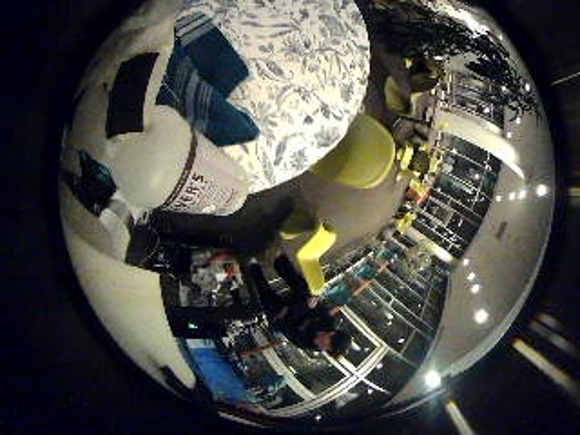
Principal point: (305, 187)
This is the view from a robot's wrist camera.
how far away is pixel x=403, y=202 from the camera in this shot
4.48 metres.
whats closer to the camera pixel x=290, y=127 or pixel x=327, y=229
Pixel x=290, y=127 is closest.
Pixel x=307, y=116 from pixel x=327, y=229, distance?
About 1.34 metres, straight-line.
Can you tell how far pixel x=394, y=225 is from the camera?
It's 4.74 metres away.
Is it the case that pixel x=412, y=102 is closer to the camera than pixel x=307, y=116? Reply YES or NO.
NO.
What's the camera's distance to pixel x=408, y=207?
Maybe 4.49 metres.
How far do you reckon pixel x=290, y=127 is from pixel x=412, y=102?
Estimated: 2.26 metres.
